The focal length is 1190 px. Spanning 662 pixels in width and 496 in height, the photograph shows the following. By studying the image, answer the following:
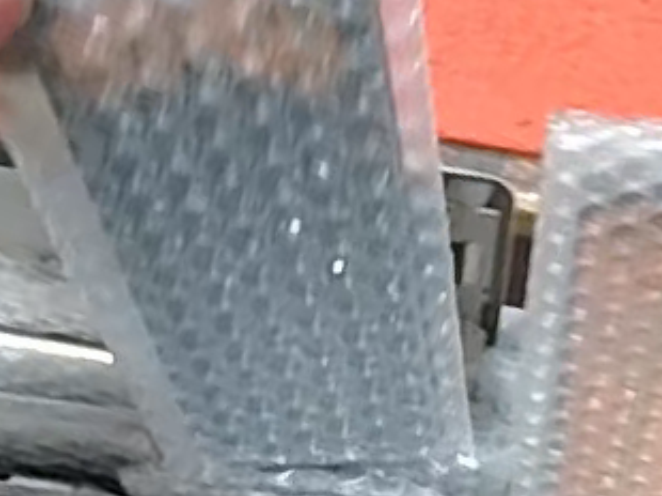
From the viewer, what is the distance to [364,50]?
23.0 centimetres

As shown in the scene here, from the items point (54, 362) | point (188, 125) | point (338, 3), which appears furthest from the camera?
point (54, 362)

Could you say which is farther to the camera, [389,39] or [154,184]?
[154,184]

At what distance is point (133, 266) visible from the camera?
27.8 cm

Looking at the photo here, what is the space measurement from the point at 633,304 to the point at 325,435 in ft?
0.30

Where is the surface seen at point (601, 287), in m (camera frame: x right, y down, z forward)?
(0.064, 0.009, 0.282)

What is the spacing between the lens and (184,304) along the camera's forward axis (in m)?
0.28

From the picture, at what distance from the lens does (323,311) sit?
0.28 meters

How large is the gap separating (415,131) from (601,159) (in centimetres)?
4.4

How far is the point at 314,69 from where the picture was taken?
0.23m

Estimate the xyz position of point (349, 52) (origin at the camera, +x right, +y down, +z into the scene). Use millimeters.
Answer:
(4, -37, 231)

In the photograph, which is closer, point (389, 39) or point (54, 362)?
point (389, 39)

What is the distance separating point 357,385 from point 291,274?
4.4cm

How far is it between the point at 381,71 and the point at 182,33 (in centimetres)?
3.8

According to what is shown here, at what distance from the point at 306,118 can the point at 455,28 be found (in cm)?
22.7

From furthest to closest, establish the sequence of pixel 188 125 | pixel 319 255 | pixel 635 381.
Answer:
pixel 635 381 > pixel 319 255 > pixel 188 125

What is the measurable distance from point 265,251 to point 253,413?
62 mm

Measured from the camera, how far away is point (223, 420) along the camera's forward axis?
317mm

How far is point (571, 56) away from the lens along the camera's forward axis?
17.79 inches

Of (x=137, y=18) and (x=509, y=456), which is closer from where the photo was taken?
(x=137, y=18)

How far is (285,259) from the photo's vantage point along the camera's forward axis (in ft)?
0.89

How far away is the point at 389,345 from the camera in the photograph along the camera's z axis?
11.42 inches

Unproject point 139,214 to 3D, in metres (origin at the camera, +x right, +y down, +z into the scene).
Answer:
(-0.042, -0.007, 0.264)
